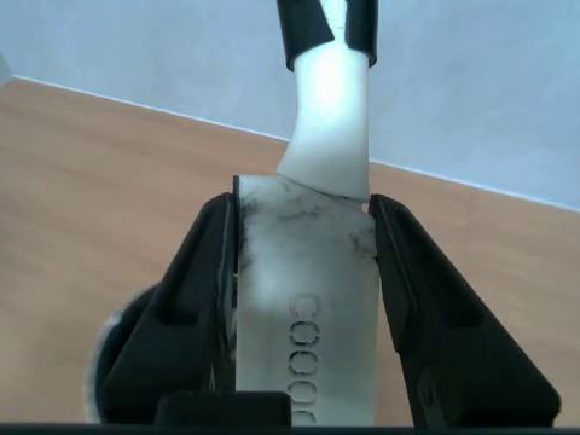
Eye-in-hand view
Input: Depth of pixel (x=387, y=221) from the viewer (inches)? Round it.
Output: Approximately 5 inches
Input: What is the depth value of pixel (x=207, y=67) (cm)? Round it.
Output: Approximately 73 centimeters
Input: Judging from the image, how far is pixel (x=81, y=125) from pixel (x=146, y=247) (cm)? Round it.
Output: Approximately 44 centimeters
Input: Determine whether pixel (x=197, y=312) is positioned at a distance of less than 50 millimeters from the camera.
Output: No
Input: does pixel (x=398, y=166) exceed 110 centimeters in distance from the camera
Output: No
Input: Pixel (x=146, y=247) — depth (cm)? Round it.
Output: Approximately 62 centimeters
